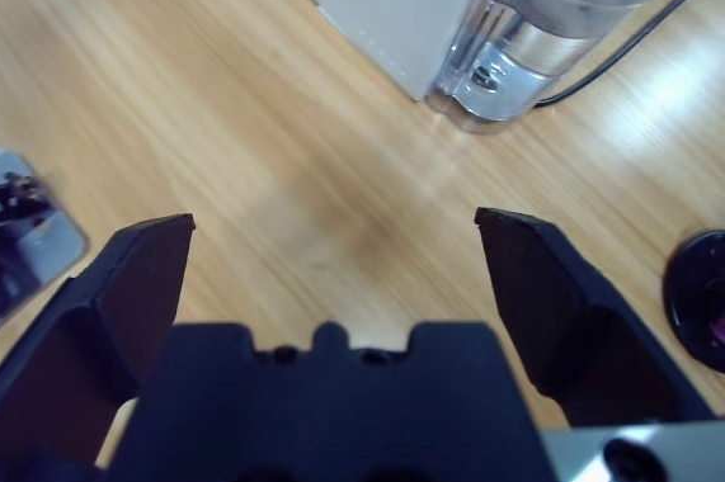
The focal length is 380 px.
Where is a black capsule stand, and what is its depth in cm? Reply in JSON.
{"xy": [700, 312], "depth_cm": 27.2}
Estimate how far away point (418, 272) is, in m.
0.29
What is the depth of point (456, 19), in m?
0.22
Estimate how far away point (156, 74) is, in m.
0.32
